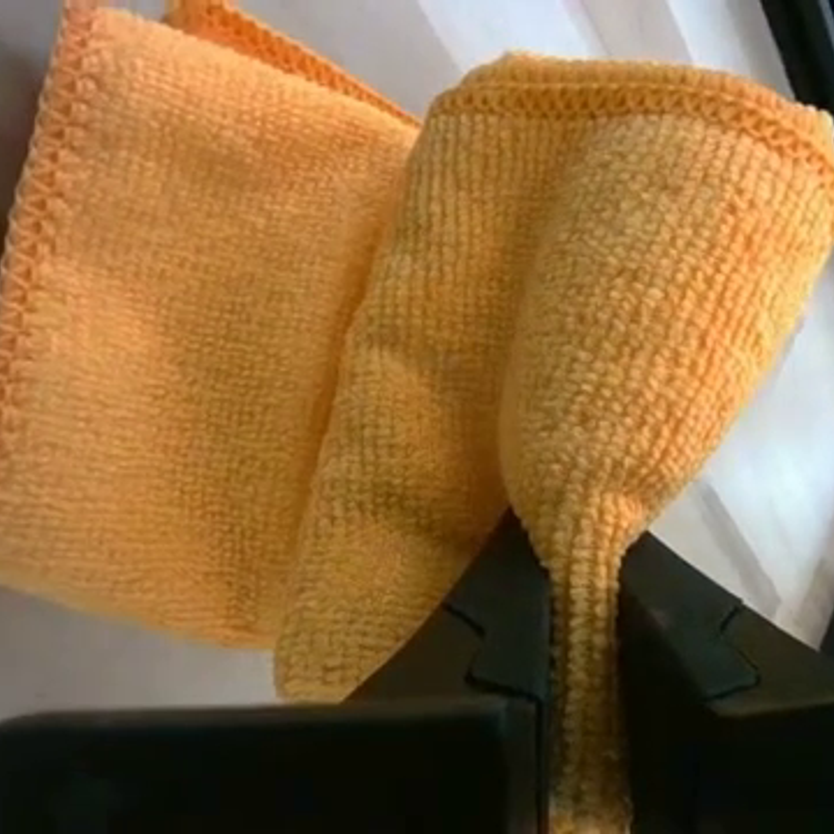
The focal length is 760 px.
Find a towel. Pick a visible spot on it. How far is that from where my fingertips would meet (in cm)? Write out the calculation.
Where the fingertips would meet: pixel (586, 543), depth ≈ 10.9 cm
Towel: pixel (364, 327), depth ≈ 11.5 cm
Ahead = object depth - fingertip depth = 11.5 - 10.9 = 0.6 cm
Right of the fingertips ≈ -3.3 cm
Down from the fingertips ≈ -3.2 cm
Total distance = sqrt(ahead^2 + right^2 + down^2) = sqrt(0.6^2 + (-3.3)^2 + (-3.2)^2) = 4.6 cm
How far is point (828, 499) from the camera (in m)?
0.335
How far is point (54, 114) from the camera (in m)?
0.110
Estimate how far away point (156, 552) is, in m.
0.117
